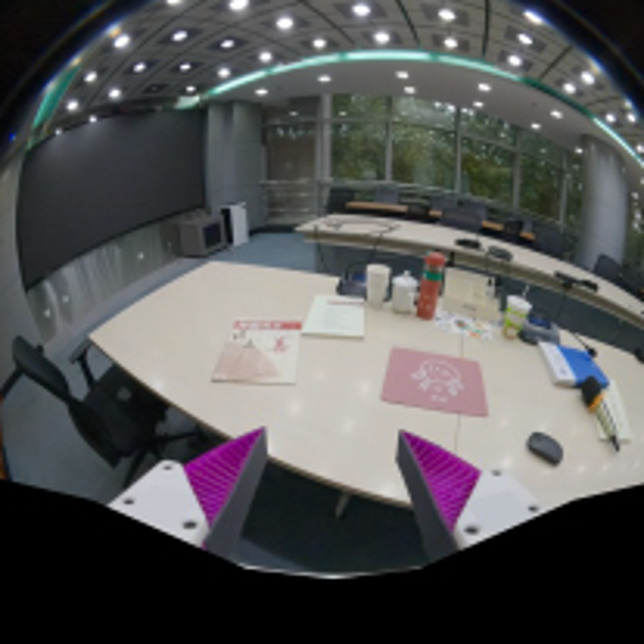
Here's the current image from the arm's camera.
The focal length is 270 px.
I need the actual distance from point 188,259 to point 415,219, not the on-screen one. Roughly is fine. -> Approx. 353 cm
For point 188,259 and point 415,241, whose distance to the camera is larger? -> Point 188,259
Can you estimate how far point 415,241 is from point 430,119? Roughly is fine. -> Approx. 399 cm
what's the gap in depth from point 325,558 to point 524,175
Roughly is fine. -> Approx. 284 cm
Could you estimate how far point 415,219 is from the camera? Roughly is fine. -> Approx. 278 cm
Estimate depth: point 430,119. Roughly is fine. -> Approx. 373 cm
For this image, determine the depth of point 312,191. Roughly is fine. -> Approx. 506 cm
